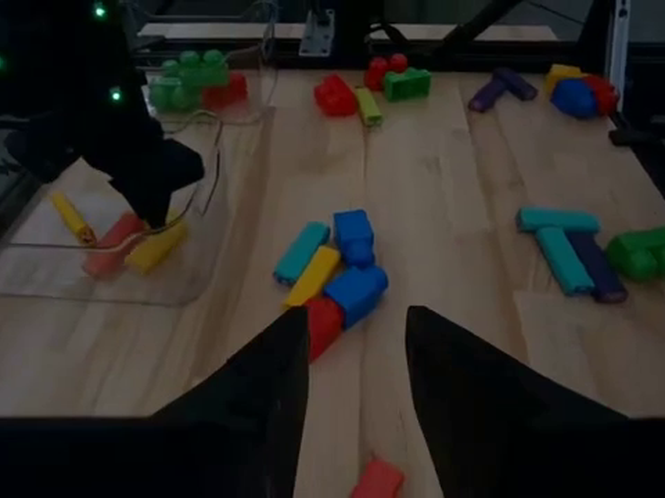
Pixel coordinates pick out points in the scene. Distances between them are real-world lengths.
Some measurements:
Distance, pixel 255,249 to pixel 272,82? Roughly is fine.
about 35 cm
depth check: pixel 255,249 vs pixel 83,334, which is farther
pixel 255,249
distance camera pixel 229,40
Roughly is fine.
about 75 cm
